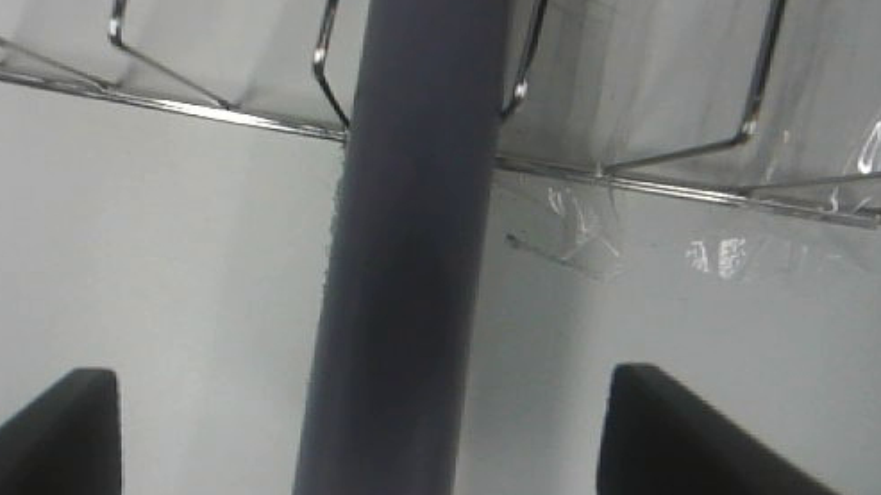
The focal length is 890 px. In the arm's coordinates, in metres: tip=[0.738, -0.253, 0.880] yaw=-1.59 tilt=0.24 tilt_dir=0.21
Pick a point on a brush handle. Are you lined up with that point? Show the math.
Brush handle: pixel (413, 249)
Spot straight below the gripper: (369, 318)
Gap right in the image ≈ 0.009 m
Gap up in the image ≈ 0.014 m
Image right, in the arm's axes = (cos(yaw), sin(yaw)) = (cos(-1.59), sin(-1.59)) = (-0.019, -1.000)
Image up, in the arm's axes = (-sin(yaw), cos(yaw)) = (1.000, -0.019)
Move = gap right × image right + gap up × image up = 0.009 × (-0.019, -1.000) + 0.014 × (1.000, -0.019) = (0.014, -0.009) m
New position = tip + move = (0.738, -0.253) + (0.014, -0.009) = (0.752, -0.262) m
Length of the move = √(0.014² + (-0.009)²) = 0.017 m
Lined up (within 0.02 m)? 0.017 < 0.02, so yes
